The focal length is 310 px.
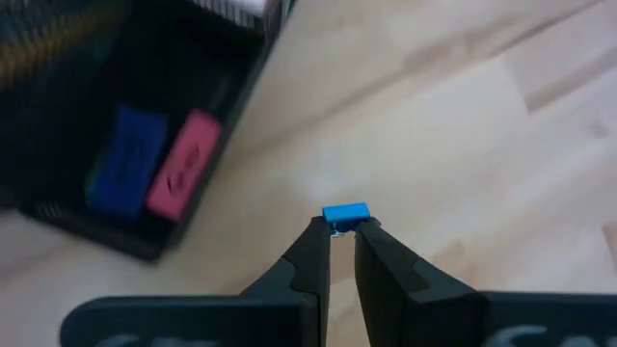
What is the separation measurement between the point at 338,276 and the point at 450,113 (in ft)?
0.374

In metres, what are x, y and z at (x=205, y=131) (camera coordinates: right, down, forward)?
(-0.051, -0.022, 0.150)

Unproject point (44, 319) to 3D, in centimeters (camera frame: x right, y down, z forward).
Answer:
(-12.4, 6.7, 14.4)

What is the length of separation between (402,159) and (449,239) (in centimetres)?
5.5

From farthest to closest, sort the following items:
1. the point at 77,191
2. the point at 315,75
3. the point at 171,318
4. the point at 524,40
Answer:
the point at 524,40 > the point at 315,75 > the point at 77,191 > the point at 171,318

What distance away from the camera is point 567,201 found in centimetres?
19.7

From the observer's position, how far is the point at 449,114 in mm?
183

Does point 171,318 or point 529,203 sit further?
point 529,203

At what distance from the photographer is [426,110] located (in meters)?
0.180

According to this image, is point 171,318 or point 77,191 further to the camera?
point 77,191

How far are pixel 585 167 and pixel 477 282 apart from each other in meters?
0.106

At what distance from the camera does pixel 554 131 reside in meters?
0.196

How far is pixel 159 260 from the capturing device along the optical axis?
0.503 feet

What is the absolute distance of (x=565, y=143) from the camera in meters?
0.197

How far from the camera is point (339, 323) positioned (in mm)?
170

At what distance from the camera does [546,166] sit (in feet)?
0.638

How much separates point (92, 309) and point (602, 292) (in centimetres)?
27.8

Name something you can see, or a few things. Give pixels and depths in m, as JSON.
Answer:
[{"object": "small blue block", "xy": [345, 213], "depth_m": 0.105}, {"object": "organizer", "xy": [214, 96], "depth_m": 0.156}]
